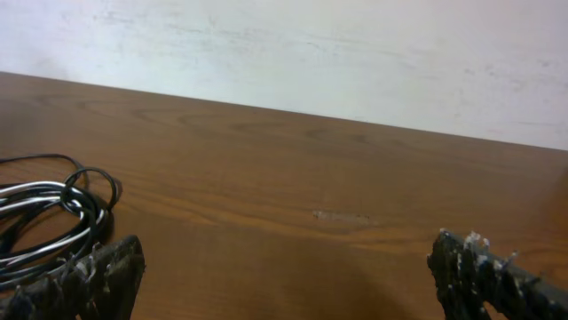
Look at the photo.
Looking through the camera, the spot at column 434, row 93 is about 22.1 inches away.
The estimated depth of the spot at column 524, row 178 from the camera is 18.8 inches.
In camera coordinates, the spot at column 248, row 30 has a depth of 21.3 inches.
The estimated depth of the spot at column 93, row 208 from the camera is 11.8 inches.
Along the camera's viewing axis, the spot at column 414, row 36 is 20.3 inches out.
The image puts the spot at column 157, row 67 at a depth of 23.5 inches.
The range from the camera to the spot at column 272, row 212 is 13.8 inches.
